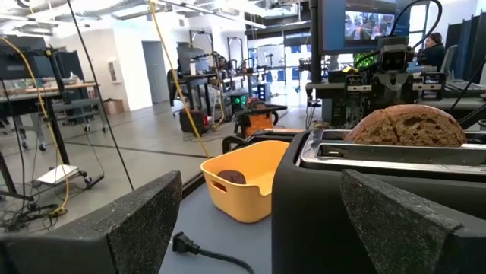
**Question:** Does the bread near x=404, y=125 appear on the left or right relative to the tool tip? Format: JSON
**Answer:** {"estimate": "right"}

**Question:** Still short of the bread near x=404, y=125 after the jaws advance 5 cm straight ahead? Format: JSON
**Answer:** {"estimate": true}

